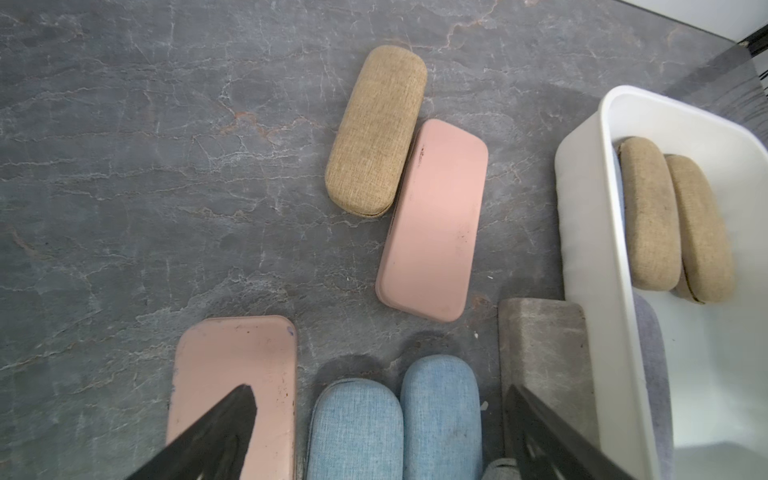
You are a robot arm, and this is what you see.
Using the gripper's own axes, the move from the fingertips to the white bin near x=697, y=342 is 35.5 cm to the right, 14.2 cm down and 15.9 cm forward.
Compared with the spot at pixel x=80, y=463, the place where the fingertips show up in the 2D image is higher.
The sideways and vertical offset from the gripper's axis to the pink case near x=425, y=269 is 3.4 cm to the right and 2.3 cm down.
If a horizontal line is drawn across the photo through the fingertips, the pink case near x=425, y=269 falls above it.
